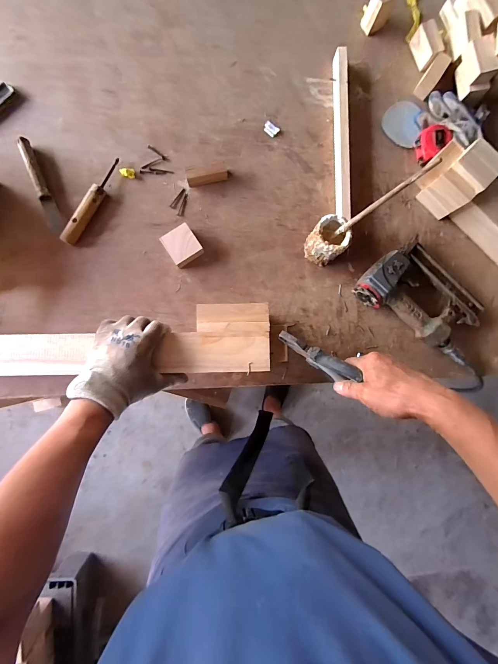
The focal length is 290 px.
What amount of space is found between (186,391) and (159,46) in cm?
94.3

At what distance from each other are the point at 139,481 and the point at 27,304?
1005mm

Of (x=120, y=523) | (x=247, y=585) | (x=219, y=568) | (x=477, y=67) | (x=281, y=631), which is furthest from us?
(x=120, y=523)

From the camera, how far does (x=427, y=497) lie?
49.31 inches

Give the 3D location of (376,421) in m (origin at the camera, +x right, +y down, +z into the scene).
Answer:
(0.551, 0.390, 1.274)

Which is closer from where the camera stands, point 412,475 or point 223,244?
point 223,244

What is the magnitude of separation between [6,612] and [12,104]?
775 millimetres

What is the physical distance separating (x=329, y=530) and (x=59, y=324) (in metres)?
0.552

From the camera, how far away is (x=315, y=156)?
0.597 m

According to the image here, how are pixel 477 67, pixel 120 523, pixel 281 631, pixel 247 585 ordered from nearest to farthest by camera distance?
pixel 281 631, pixel 247 585, pixel 477 67, pixel 120 523

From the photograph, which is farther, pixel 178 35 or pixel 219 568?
pixel 178 35

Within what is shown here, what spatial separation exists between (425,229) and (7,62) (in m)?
0.893

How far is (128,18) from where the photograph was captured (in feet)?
1.885

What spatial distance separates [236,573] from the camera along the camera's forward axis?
24.7 cm

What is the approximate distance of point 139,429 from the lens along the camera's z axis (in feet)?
4.230

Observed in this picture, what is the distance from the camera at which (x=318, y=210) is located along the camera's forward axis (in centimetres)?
60.3

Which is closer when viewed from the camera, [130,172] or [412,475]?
[130,172]

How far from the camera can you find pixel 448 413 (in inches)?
12.66

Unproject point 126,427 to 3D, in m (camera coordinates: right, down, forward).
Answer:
(-0.547, 0.424, 1.308)

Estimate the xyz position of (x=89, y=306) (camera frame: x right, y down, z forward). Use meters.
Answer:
(-0.310, -0.049, 0.571)

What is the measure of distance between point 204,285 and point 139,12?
0.545 meters

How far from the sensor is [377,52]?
0.593m

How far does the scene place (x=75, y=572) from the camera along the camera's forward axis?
116.8 centimetres
